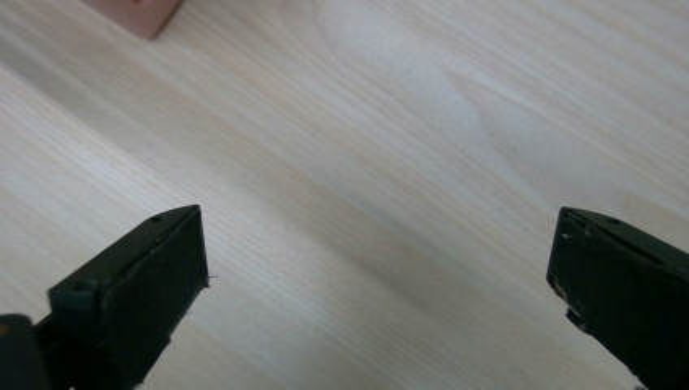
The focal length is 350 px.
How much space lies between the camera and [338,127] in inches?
5.91

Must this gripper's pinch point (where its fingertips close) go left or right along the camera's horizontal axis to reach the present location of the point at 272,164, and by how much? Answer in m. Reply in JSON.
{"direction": "left", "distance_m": 0.039}

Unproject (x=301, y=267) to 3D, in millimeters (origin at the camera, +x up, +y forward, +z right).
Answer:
(-30, 151, -18)

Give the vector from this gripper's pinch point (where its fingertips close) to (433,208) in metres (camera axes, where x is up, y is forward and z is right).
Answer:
(0.003, 0.035, 0.029)

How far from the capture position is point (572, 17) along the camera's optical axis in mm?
145

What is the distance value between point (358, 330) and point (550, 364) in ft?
0.261

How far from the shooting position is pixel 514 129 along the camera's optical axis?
146 millimetres

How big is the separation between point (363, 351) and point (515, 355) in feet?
0.207

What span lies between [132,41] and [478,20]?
151 mm

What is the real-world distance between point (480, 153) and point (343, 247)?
0.069 m

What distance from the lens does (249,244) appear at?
15.2 cm

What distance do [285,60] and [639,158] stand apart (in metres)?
0.153

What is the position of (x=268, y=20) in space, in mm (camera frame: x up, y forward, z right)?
(77, 153, -32)

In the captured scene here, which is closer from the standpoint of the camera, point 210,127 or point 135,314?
point 135,314

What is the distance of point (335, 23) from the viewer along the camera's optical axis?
15.1 centimetres

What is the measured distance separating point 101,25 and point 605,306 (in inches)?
8.25

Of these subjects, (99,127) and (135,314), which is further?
(99,127)

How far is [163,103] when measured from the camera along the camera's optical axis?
0.510 feet

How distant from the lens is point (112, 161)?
157 mm

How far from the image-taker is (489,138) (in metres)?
0.146

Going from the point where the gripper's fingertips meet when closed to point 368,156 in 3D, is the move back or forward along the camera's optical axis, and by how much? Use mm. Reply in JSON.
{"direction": "forward", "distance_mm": 37}

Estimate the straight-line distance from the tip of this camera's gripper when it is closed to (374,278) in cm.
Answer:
4.5

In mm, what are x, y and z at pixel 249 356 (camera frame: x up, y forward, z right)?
(-69, 152, -40)

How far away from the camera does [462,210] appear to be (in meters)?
0.147

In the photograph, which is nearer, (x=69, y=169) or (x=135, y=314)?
(x=135, y=314)
